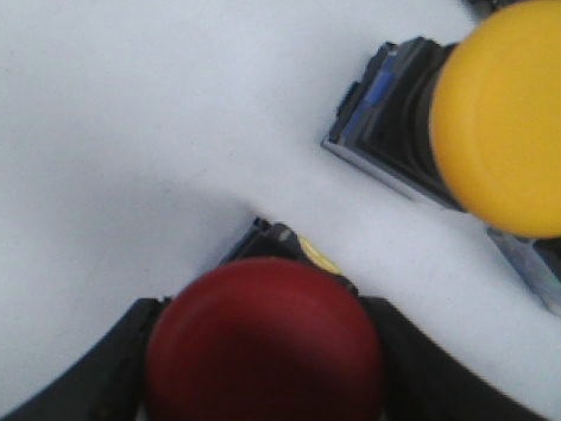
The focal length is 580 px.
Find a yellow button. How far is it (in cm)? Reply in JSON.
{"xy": [534, 110], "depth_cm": 9.2}
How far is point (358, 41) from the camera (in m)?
0.16
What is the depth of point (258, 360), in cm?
9.3
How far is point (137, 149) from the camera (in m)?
0.16
